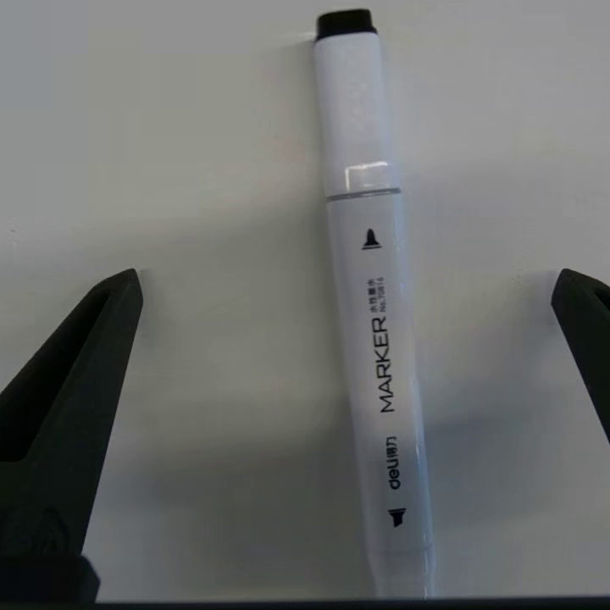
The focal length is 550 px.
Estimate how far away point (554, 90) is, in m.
0.13
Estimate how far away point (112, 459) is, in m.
0.14
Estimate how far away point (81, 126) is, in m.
0.13
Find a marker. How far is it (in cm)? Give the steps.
Position in the image: (368, 296)
Endpoints: (337, 307), (410, 301)
Apparent span = √((410 − 337)² + (307 − 301)²) = 73 px
Actual span ≈ 1.6 cm
Distance = focal length × actual span ÷ apparent span = 550 × 1.6 ÷ 73 = 12.1 cm
